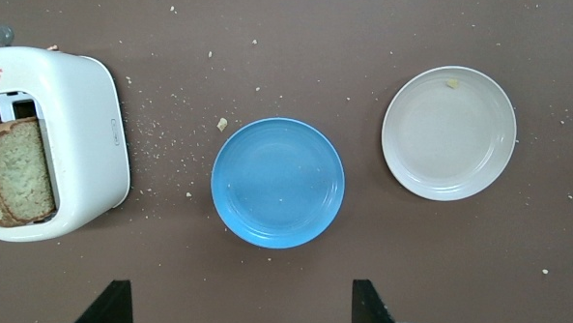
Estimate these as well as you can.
Suppose a camera move to centre the white toaster at pixel (5,83) is too small. Which side of centre will the white toaster at pixel (5,83) still be on, left or right?
Left

In the camera's view, would moving the gripper a little to the right bring it sideways nearer to the white toaster at pixel (5,83)?
No

